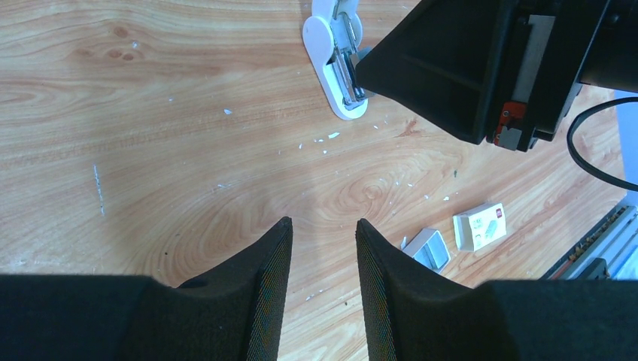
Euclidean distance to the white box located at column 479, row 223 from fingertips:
183 mm
